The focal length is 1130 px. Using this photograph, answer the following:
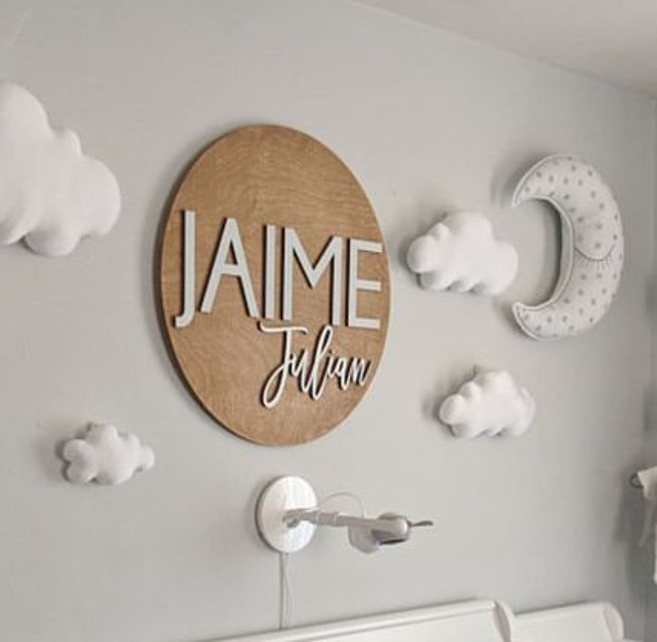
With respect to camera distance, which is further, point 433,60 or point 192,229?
point 433,60

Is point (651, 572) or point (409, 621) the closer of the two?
point (409, 621)

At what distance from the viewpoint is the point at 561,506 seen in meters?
2.74

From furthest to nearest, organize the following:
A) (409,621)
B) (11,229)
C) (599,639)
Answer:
(599,639), (409,621), (11,229)

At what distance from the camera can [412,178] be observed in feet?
7.94

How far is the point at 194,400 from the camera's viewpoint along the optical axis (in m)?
2.02

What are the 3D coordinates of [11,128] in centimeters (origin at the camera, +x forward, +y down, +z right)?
(172, -29, -48)

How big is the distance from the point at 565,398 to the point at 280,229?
3.19ft

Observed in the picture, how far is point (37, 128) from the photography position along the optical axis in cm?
176

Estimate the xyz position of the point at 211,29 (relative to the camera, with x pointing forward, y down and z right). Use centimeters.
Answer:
(208, -53, -21)

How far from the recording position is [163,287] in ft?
6.48

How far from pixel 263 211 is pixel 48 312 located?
0.48 metres

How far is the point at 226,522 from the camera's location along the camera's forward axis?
2076mm

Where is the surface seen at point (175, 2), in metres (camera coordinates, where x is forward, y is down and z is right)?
(2.03, -0.57, -0.27)

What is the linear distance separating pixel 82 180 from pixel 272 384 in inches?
21.6

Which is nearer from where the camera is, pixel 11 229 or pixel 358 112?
pixel 11 229

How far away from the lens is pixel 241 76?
213 cm

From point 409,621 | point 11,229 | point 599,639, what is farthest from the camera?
point 599,639

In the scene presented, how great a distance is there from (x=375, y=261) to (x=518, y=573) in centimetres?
84

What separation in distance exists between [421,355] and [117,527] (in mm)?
808

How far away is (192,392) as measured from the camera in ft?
6.61

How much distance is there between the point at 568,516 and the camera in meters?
2.76

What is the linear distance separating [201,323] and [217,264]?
0.36 feet
